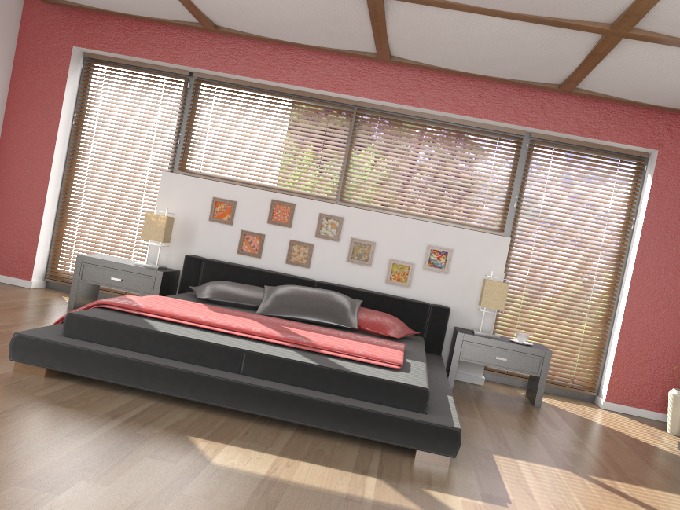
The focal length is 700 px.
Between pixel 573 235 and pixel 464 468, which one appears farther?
pixel 573 235

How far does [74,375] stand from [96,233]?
9.47ft

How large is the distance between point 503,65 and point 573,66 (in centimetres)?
47

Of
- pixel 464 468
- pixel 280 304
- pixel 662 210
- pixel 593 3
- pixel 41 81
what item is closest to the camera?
pixel 464 468

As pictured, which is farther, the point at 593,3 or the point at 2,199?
the point at 2,199

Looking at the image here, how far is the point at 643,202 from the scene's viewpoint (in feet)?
18.4

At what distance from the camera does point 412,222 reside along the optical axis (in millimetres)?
5597

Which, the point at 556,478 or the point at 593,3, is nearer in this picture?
the point at 556,478

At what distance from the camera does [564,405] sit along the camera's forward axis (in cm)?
536

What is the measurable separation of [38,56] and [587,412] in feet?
17.6

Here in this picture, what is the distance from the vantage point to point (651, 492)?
11.1 feet

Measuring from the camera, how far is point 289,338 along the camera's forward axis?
3751 millimetres

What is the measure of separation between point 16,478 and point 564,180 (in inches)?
188

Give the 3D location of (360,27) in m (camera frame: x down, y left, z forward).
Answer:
(-1.54, -0.14, 4.76)

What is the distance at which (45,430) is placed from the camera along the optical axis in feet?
8.70

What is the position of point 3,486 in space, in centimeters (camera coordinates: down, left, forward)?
(70, 101, 210)

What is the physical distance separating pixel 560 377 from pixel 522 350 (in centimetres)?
91

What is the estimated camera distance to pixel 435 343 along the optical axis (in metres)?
5.39

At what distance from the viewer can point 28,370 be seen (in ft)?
11.1

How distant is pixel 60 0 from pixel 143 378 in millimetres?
3803

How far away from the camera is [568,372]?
18.8 feet

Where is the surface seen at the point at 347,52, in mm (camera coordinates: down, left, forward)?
(-1573, -56, 5449)

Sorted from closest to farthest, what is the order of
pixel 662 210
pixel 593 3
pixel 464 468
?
pixel 464 468 < pixel 593 3 < pixel 662 210
